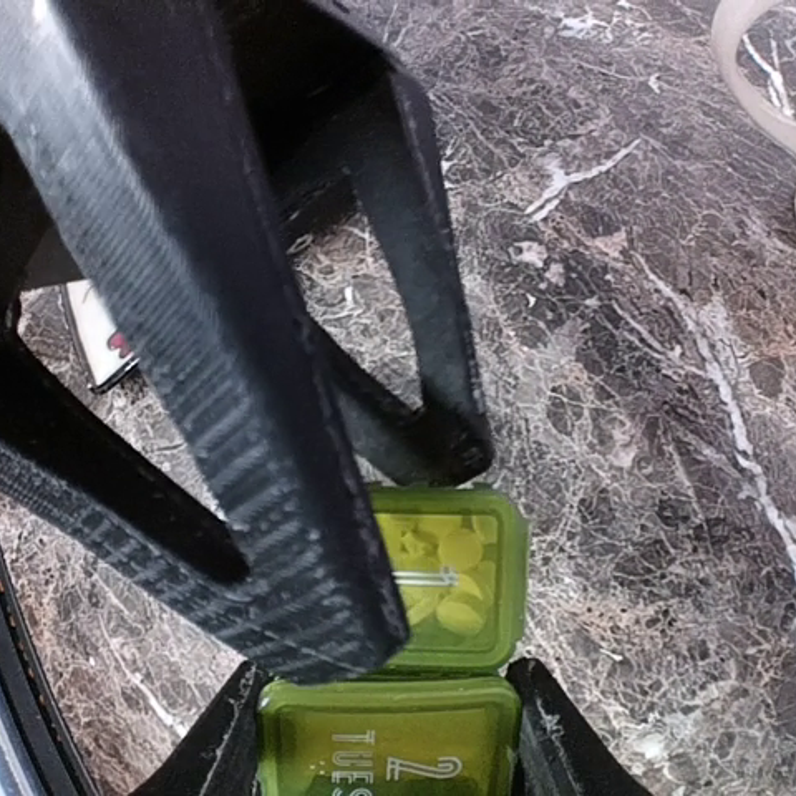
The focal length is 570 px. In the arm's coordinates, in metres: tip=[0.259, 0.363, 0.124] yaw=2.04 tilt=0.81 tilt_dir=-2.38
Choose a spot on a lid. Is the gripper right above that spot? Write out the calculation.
Lid: at (405, 737)
Spot straight below the gripper: (389, 687)
Gap right in the picture ~ 0.008 m
Gap up in the picture ~ -0.004 m
Picture right, in the arm's axes = (cos(yaw), sin(yaw)) = (cos(2.04), sin(2.04)) = (-0.452, 0.892)
Picture up, in the arm's axes = (-sin(yaw), cos(yaw)) = (-0.892, -0.452)
Move = gap right * picture right + gap up * picture up = 0.008 * (-0.452, 0.892) + (-0.004) * (-0.892, -0.452) = (0.000, 0.009) m
Target = tip + move = (0.259, 0.363) + (0.000, 0.009) = (0.259, 0.372) m
Distance to move = sqrt(0.000**2 + 0.009**2) = 0.009 m
Lined up (within 0.02 m)? 0.009 < 0.02, so yes
